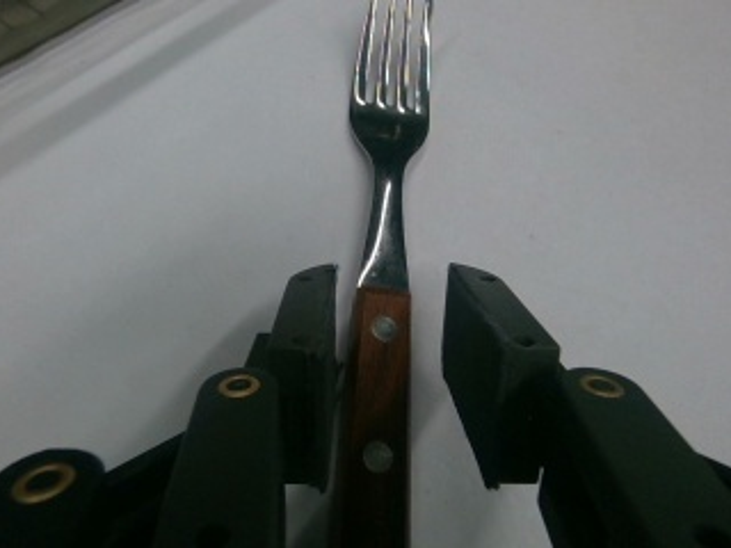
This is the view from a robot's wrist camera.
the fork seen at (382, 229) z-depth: 0.13 m
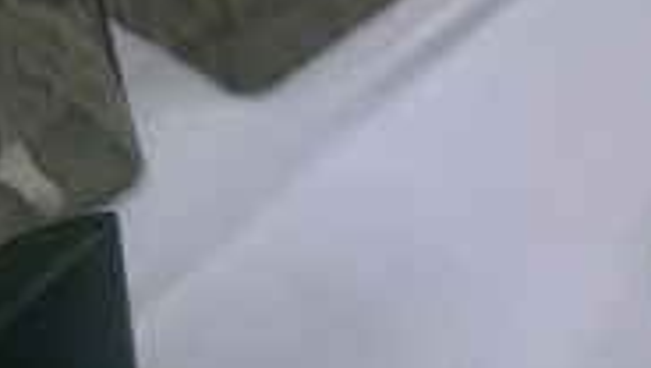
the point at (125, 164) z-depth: 0.20 m
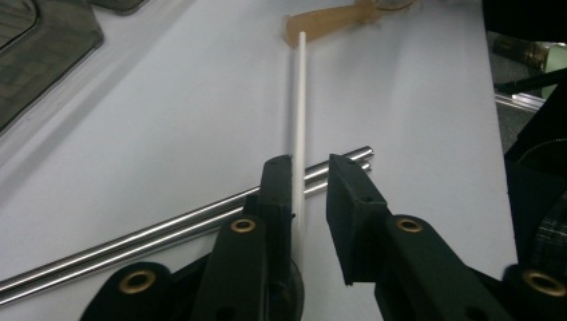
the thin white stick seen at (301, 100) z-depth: 0.18 m
